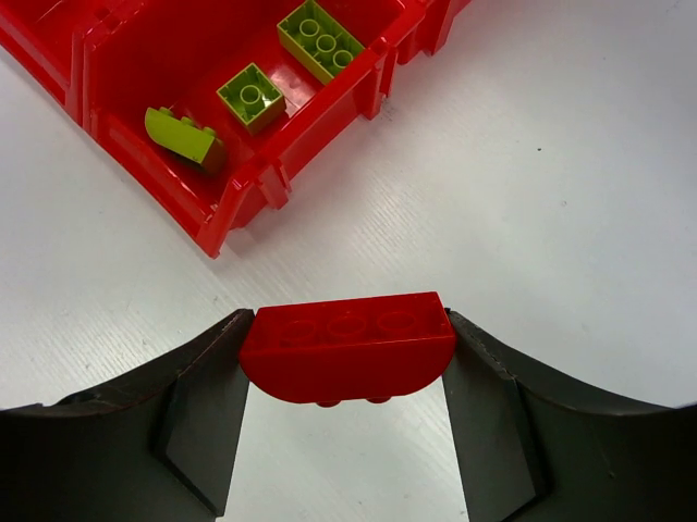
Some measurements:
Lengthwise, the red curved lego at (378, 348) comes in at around 6.2cm.
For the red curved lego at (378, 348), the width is 3.0cm.
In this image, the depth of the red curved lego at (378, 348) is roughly 12.0cm.
